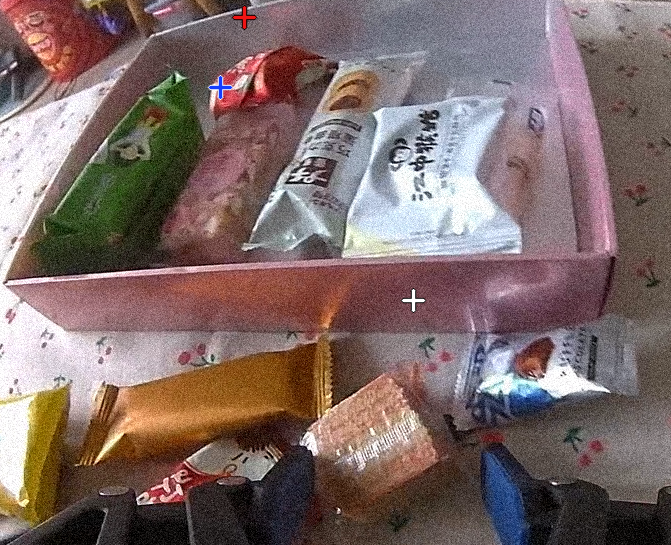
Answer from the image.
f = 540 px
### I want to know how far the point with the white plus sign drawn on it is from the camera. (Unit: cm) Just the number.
17.4

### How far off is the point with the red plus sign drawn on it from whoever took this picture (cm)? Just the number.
30.1

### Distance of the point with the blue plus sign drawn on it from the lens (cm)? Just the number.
27.8

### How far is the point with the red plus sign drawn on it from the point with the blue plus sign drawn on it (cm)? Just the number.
6.1

